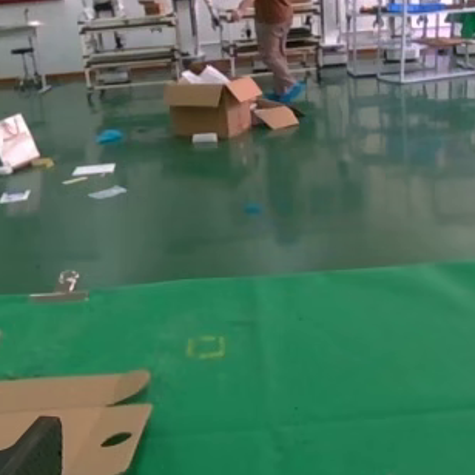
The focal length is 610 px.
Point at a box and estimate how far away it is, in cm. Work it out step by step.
Position in the image: (201, 110)
Edges: (171, 111), (251, 107)
Size in the image = √((251 - 171)² + (111 - 107)²) = 80 px
Real size ≈ 59.7 cm
Depth = focal length · real size / size in the image = 610 · 59.7 / 80 = 455.2 cm
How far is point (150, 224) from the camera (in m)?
3.156
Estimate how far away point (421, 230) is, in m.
2.895
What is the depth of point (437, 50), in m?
6.893
